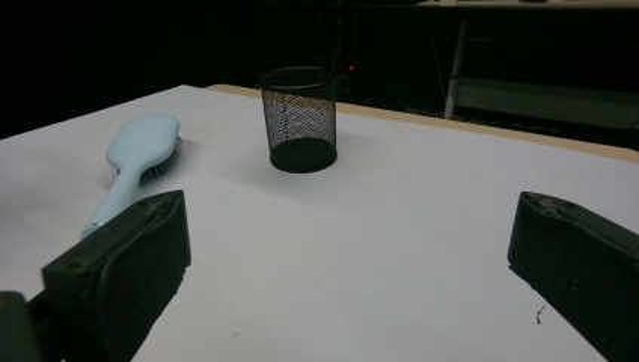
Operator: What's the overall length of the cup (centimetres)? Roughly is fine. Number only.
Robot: 13
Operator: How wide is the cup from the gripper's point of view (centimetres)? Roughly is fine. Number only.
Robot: 8
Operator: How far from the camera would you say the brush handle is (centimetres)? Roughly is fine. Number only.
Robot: 30
